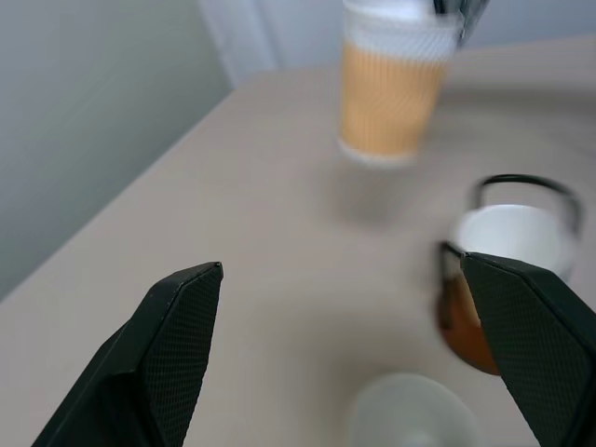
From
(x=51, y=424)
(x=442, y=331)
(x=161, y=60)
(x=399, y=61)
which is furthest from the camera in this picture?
(x=161, y=60)

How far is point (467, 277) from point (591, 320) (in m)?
0.040

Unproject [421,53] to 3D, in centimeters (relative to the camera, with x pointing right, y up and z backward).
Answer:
(7.5, 10.4, -22.0)

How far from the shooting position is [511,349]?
80 millimetres

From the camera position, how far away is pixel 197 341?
0.270 ft

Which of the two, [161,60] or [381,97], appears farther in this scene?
[161,60]

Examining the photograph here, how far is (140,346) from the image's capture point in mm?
62

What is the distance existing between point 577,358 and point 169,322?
0.235 feet

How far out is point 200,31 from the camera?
924 millimetres

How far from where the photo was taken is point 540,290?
72 mm

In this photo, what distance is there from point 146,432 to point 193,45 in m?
1.007

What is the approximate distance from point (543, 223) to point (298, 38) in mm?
830

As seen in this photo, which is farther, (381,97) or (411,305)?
(411,305)

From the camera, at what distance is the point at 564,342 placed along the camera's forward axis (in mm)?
64

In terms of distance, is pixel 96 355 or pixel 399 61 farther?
pixel 399 61

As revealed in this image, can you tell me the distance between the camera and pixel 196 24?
91.2cm

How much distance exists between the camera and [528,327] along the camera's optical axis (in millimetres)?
73

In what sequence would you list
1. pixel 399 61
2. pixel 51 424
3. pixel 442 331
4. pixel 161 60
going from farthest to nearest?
pixel 161 60 → pixel 442 331 → pixel 399 61 → pixel 51 424

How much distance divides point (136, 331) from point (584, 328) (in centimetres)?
7.8

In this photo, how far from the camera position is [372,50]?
23.0 centimetres

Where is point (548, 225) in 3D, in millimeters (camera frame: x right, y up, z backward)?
(162, -1, -235)

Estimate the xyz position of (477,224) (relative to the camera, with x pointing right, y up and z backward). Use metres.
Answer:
(0.124, 0.000, -0.254)
